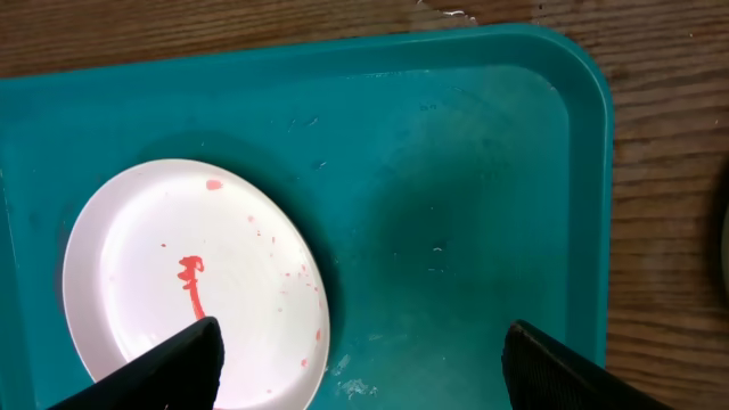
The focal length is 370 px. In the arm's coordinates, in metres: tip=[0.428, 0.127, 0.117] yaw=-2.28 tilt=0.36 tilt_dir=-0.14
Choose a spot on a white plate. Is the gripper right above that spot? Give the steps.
White plate: at (178, 223)
Where the gripper would land: (404, 238)
Error right in the image ~ -0.145 m
Error up in the image ~ 0.003 m
Image right, in the arm's axes = (cos(yaw), sin(yaw)) = (cos(-2.28), sin(-2.28)) = (-0.651, -0.759)
Image up, in the arm's axes = (-sin(yaw), cos(yaw)) = (0.759, -0.651)
Move = error right * image right + error up * image up = -0.145 * (-0.651, -0.759) + 0.003 * (0.759, -0.651) = (0.097, 0.108) m
Goal = tip + move = (0.428, 0.127) + (0.097, 0.108) = (0.525, 0.235) m
Distance to move = sqrt(0.097**2 + 0.108**2) = 0.145 m
Lined up (within 0.02 m)? 0.145 >= 0.02, so no
